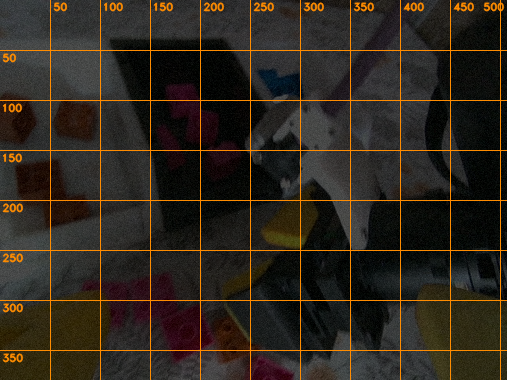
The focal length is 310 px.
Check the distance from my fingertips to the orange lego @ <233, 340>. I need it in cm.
16.5
